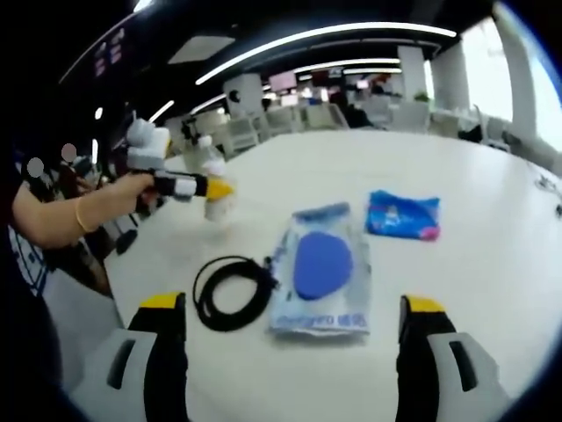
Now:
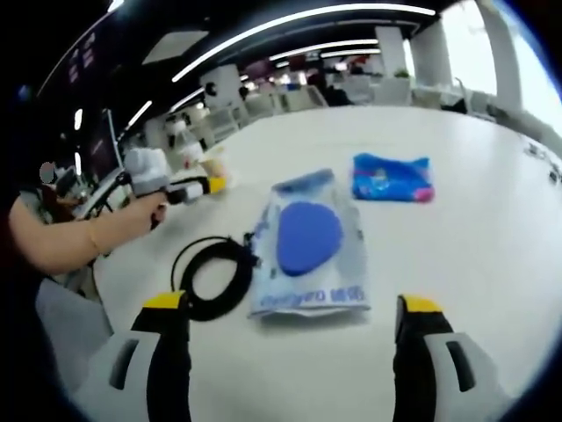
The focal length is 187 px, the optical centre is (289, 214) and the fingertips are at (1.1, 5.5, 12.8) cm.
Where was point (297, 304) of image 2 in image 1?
[309, 325]
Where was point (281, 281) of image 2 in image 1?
[296, 304]
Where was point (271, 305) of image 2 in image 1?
[286, 324]
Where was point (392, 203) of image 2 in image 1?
[401, 240]
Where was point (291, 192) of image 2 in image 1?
[310, 221]
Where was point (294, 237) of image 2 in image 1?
[310, 265]
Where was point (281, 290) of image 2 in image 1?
[295, 312]
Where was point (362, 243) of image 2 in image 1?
[369, 276]
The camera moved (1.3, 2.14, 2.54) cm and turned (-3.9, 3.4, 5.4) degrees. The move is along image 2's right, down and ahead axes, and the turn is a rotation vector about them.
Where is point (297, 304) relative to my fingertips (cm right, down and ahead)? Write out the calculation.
Same point in image 1: (309, 325)
Lens distortion: too large to triangulate
Estimated depth ~ 13.6 cm
Right of the camera ~ 0.7 cm
Down from the camera ~ 7.2 cm
From the fingertips = (right, down, depth) - fingertips = (0.7, 7.2, 13.6) - (1.1, 5.5, 12.8) = (-0.4, 1.7, 0.8) cm
Is that point where the fingertips would close? maybe
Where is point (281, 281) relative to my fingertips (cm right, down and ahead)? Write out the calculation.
Same point in image 1: (296, 304)
Lens distortion: too large to triangulate
Estimated depth ~ 17.5 cm
Right of the camera ~ -0.8 cm
Down from the camera ~ 6.6 cm
From the fingertips = (right, down, depth) - fingertips = (-0.8, 6.6, 17.5) - (1.1, 5.5, 12.8) = (-1.9, 1.1, 4.7) cm
Is that point where the fingertips would close? no
